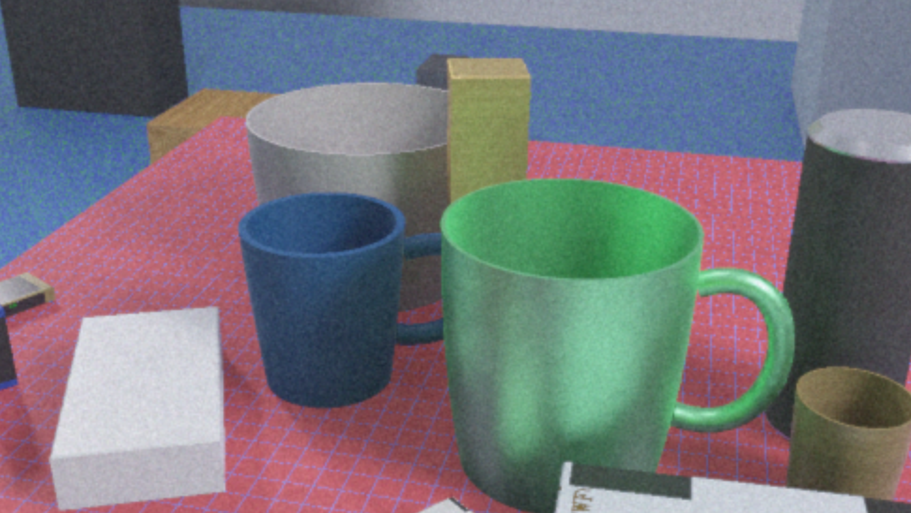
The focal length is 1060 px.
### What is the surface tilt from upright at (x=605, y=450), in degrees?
6 deg

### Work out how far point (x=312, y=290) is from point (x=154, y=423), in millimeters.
81 mm

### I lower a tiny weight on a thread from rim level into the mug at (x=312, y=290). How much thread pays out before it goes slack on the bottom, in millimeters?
74 mm

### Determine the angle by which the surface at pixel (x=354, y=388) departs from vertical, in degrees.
6 deg

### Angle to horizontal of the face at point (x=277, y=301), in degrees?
85 deg

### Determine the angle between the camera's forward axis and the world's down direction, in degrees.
65 deg

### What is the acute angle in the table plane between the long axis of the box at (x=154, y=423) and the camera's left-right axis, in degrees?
78 deg

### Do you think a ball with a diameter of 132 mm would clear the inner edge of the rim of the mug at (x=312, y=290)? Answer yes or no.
No

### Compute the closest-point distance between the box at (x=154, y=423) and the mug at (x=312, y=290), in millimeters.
17 mm

